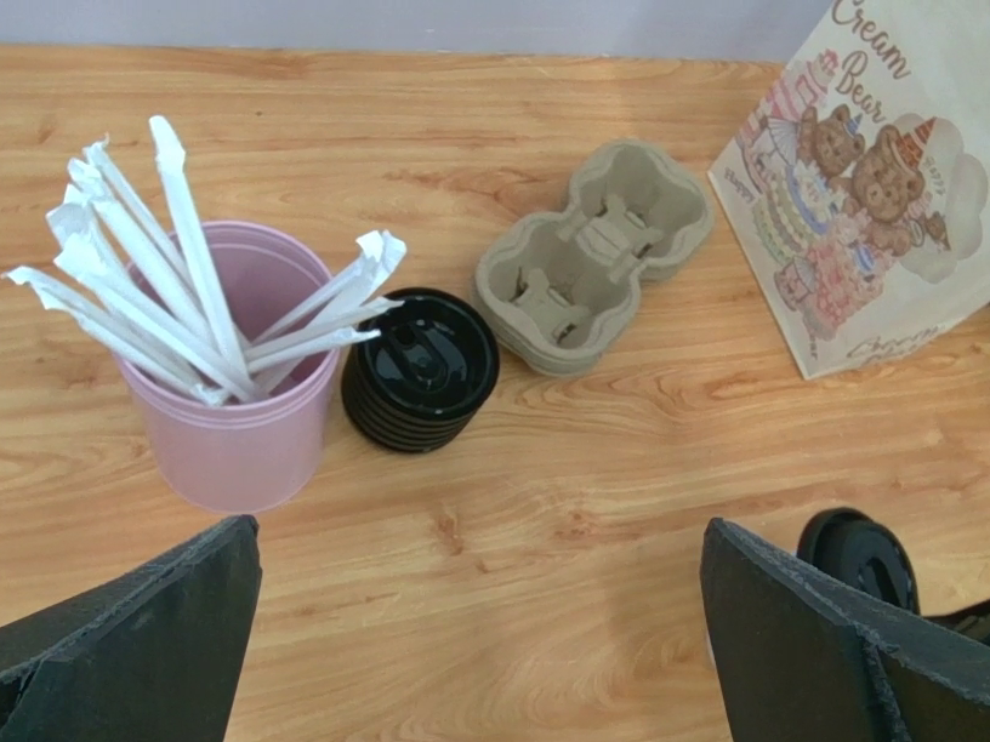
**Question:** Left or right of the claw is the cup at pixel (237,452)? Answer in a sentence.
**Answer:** The cup at pixel (237,452) lies to the gripper's left.

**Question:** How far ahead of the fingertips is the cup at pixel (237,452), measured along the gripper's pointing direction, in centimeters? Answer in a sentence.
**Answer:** Along the gripper's pointing direction, the cup at pixel (237,452) lies ahead of the fingertips by 17.2 cm.

